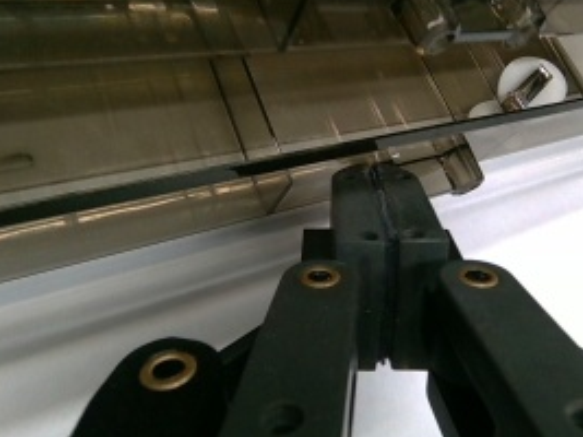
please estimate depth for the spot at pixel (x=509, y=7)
9.2 centimetres.
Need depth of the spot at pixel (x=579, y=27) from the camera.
11.4 centimetres.
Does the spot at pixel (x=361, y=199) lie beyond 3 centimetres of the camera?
Yes.
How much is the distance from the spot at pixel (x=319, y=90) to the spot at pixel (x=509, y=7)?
5.7 centimetres.
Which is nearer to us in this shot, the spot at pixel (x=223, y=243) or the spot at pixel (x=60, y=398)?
The spot at pixel (x=60, y=398).
